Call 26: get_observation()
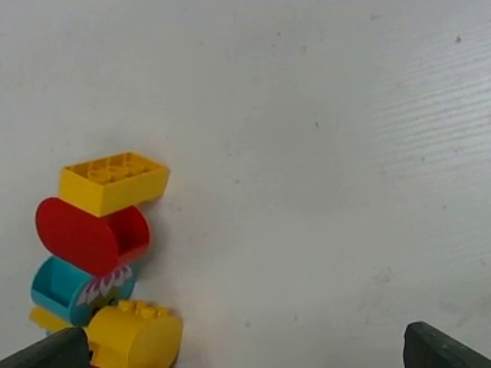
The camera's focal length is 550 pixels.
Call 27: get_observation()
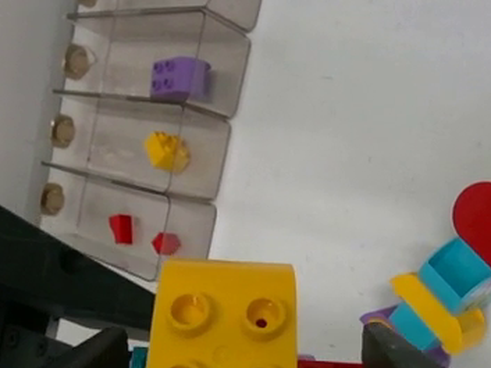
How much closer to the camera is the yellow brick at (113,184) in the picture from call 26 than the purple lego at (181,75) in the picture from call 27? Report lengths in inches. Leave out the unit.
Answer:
7.2
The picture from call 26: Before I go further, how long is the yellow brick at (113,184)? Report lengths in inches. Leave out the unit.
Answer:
2.8
